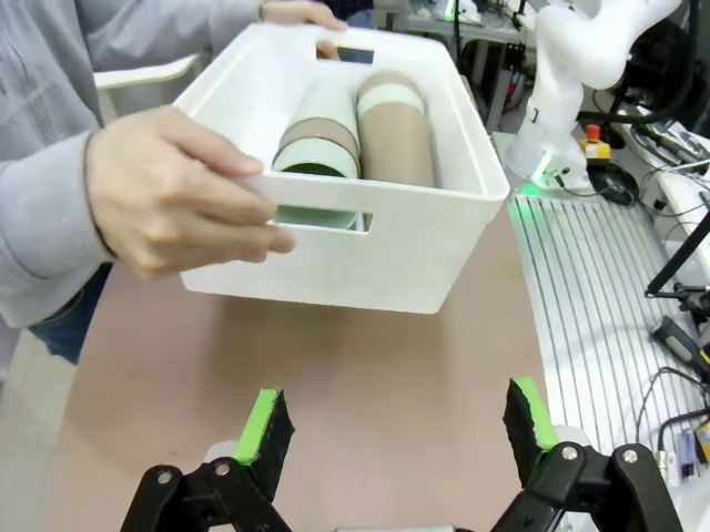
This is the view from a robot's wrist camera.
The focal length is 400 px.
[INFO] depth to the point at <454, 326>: 49 centimetres
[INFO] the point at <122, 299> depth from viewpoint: 49 centimetres
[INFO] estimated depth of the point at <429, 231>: 27 centimetres
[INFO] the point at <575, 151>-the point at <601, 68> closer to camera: The point at <601, 68>
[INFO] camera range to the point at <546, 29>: 62 centimetres
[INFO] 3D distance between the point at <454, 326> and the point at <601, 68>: 54 centimetres
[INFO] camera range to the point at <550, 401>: 57 centimetres
